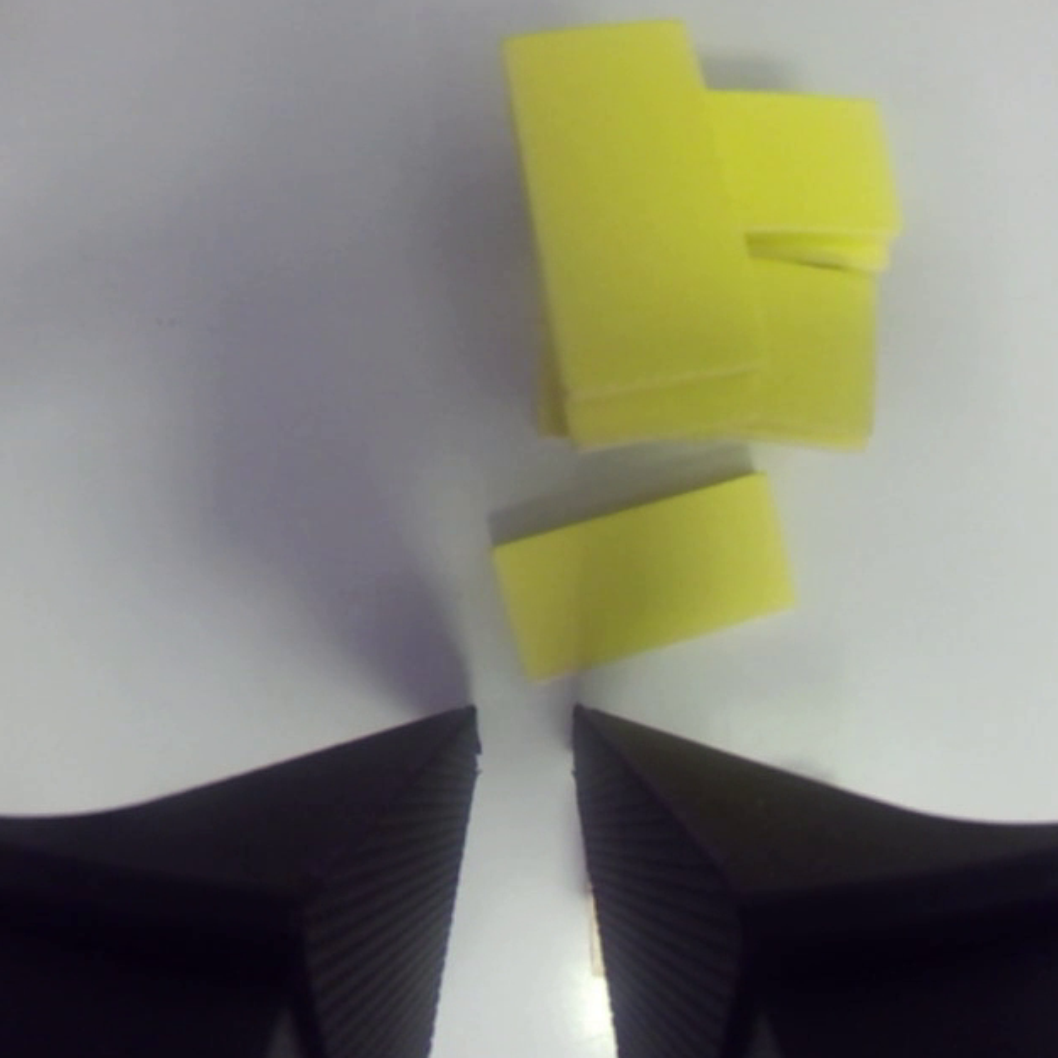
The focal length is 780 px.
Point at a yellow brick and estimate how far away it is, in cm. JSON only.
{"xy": [651, 575], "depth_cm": 11.0}
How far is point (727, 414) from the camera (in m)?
0.078
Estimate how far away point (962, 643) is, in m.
0.115
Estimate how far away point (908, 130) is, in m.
0.112
